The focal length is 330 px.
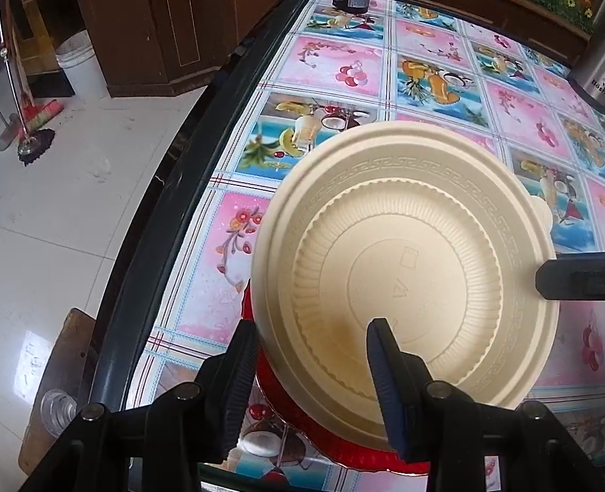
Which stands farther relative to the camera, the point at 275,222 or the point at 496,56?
the point at 496,56

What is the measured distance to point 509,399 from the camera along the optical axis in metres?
0.117

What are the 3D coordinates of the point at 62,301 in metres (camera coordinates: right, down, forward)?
(-0.864, 0.201, 0.937)

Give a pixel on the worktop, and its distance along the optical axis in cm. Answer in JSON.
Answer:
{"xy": [450, 58], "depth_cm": 41.2}

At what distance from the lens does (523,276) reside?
0.138 metres

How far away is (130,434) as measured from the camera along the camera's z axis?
2.57 inches

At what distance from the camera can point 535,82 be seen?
0.419 metres

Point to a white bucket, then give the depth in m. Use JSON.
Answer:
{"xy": [77, 66], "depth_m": 1.207}

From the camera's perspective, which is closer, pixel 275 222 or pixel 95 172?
pixel 275 222

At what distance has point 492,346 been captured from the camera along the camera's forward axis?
0.460 ft

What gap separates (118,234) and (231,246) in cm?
102.5

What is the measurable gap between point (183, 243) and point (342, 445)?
0.615 ft

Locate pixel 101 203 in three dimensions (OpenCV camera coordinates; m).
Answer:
(-0.805, -0.167, 1.128)

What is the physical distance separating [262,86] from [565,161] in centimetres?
40.7

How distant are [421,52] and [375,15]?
14.3 cm

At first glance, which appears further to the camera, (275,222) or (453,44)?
(453,44)

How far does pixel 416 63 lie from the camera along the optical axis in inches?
15.36

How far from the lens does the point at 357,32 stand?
42.3 cm

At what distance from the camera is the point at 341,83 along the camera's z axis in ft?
1.159
